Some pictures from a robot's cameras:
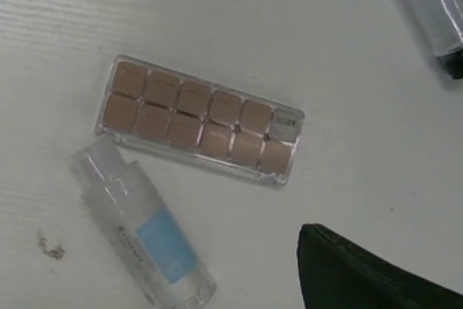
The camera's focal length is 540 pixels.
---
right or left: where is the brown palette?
left
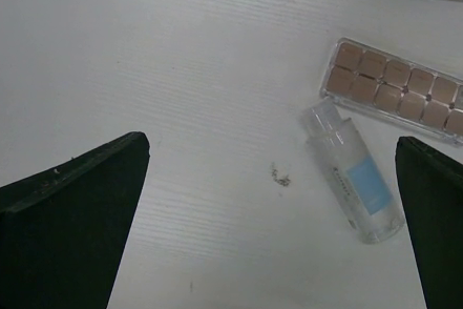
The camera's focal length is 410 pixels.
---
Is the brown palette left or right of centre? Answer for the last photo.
right
